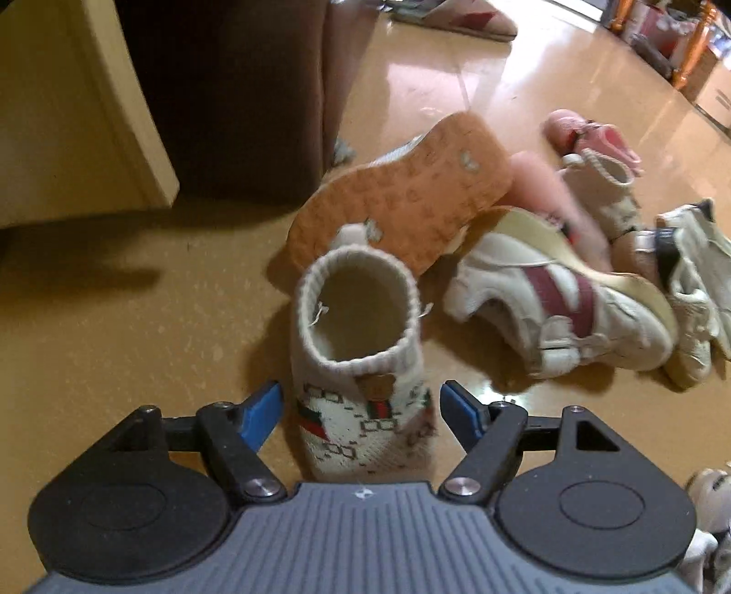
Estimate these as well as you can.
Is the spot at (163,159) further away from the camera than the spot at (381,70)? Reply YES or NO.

NO

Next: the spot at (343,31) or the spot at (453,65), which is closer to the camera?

spot at (343,31)

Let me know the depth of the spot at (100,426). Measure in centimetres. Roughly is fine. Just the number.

15

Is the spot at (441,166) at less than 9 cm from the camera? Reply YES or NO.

NO

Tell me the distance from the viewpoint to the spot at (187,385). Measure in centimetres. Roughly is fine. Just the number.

17

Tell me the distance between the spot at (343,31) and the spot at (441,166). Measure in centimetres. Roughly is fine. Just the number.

13

